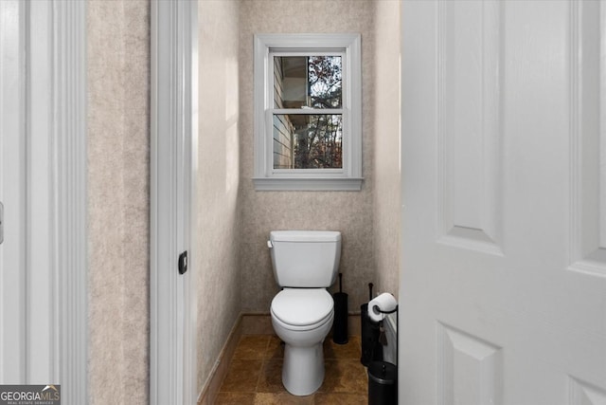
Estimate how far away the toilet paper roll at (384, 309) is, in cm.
127.8
